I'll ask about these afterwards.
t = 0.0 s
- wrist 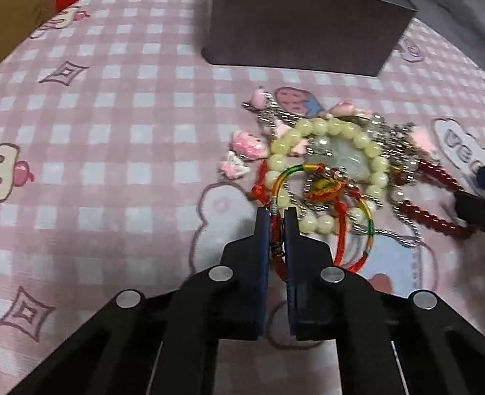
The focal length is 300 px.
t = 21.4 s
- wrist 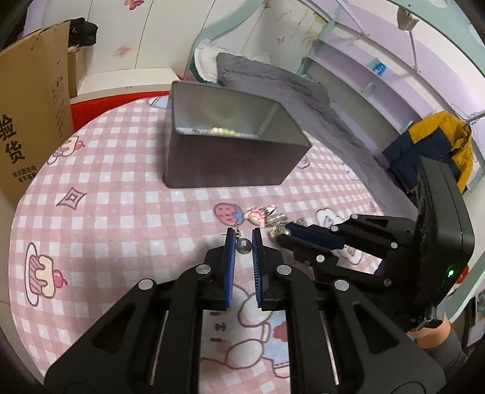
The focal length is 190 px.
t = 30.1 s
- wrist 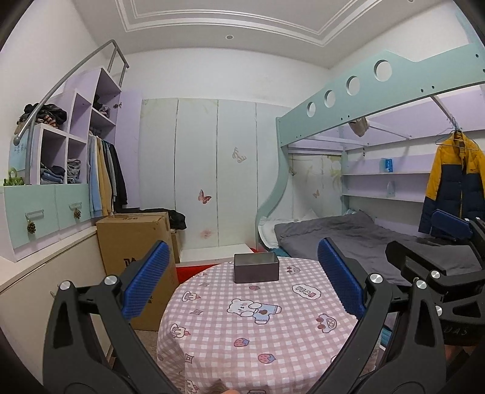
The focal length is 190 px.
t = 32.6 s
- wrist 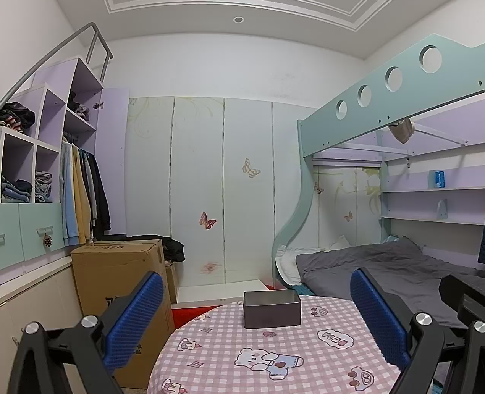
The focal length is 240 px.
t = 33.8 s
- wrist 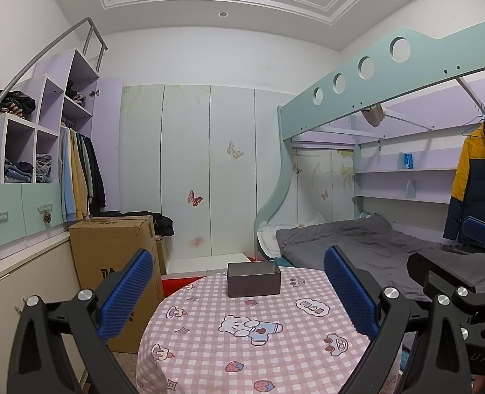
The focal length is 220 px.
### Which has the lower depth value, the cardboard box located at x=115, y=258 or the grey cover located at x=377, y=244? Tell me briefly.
The cardboard box sits closer.

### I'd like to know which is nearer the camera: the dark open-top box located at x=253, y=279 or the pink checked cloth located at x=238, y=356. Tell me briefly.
Closer: the pink checked cloth

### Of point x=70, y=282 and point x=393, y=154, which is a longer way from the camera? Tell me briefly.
Point x=393, y=154 is the farther one.

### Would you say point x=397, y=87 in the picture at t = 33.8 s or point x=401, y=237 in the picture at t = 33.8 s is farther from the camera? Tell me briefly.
Point x=401, y=237 in the picture at t = 33.8 s is further.

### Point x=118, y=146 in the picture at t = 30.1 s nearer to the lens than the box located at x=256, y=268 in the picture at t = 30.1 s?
no

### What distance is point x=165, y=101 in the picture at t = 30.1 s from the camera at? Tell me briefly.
Roughly 1.585 m from the viewpoint.

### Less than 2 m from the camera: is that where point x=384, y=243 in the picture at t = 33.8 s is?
yes

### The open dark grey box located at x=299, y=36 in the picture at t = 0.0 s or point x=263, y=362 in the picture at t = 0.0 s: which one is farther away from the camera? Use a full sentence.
The open dark grey box located at x=299, y=36 in the picture at t = 0.0 s, it's more distant.

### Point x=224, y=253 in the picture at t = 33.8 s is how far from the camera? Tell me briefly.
Roughly 1.787 m from the viewpoint.

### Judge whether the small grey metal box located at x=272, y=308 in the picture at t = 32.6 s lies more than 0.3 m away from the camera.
yes

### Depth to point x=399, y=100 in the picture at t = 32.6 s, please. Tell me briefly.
Looks like 0.793 m.

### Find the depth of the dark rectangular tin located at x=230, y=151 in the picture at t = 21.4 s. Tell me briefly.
That's 0.153 m.

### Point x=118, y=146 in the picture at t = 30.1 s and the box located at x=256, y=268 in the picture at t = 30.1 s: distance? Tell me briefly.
They're about 1.563 m apart.

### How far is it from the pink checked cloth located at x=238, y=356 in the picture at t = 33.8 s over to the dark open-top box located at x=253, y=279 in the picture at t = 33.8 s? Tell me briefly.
0.238 m

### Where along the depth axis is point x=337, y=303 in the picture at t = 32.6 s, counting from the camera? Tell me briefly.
It's roughly 0.608 m from the lens.

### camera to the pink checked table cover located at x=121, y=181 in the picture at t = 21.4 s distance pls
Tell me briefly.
Estimated at 0.149 m.

